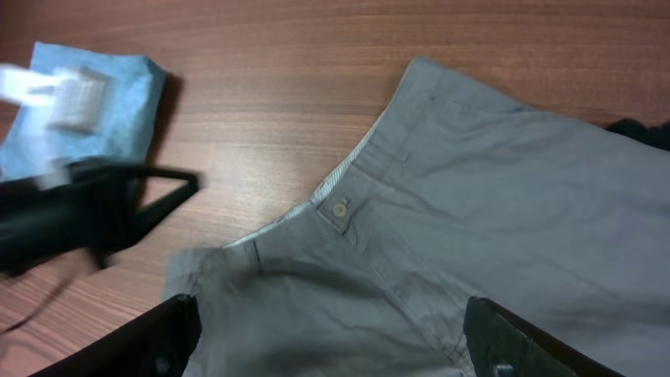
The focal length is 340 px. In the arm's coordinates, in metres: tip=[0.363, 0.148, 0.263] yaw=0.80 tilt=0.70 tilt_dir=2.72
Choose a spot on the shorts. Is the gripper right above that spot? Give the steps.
Shorts: pixel (489, 200)
Spot straight below the gripper: (404, 278)
Gap right in the picture ~ 0.087 m
Gap up in the picture ~ 0.078 m
Picture right, in the arm's axes = (cos(yaw), sin(yaw)) = (cos(0.80), sin(0.80)) = (0.697, 0.717)
Picture up, in the arm's axes = (-sin(yaw), cos(yaw)) = (-0.717, 0.697)
Move = gap right * picture right + gap up * picture up = 0.087 * (0.697, 0.717) + 0.078 * (-0.717, 0.697) = (0.005, 0.117) m
New position = tip + move = (0.363, 0.148) + (0.005, 0.117) = (0.368, 0.265) m
Distance to move = sqrt(0.005**2 + 0.117**2) = 0.117 m
Lined up (within 0.02 m)? 0.117 >= 0.02, so no
